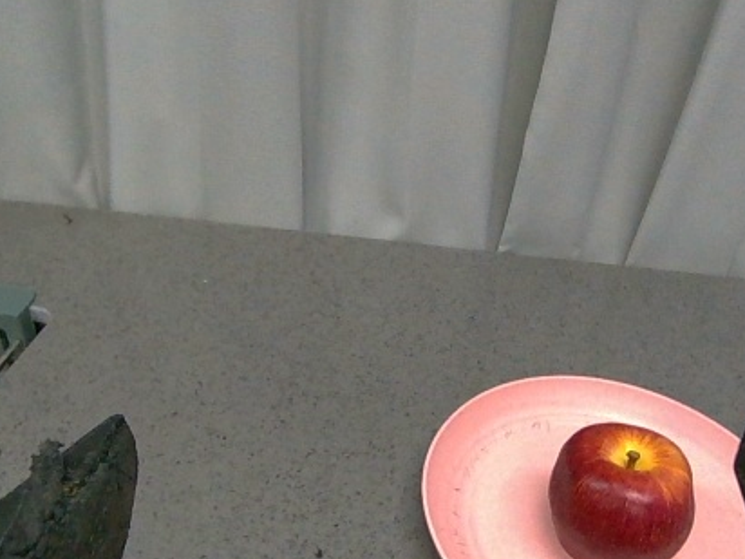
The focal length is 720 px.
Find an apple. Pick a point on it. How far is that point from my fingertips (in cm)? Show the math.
Where the fingertips would meet: pixel (435, 438), depth ≈ 10.2 cm
Apple: pixel (622, 505), depth ≈ 36.6 cm
Ahead = object depth - fingertip depth = 36.6 - 10.2 = 26.4 cm
Right of the fingertips ≈ 12.2 cm
Down from the fingertips ≈ 8.3 cm
Distance = √(ahead² + right² + down²) = √(26.4² + 12.2² + 8.3²) = 30.2 cm
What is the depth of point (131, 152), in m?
0.721
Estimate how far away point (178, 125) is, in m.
0.696
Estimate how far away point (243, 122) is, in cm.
68.4
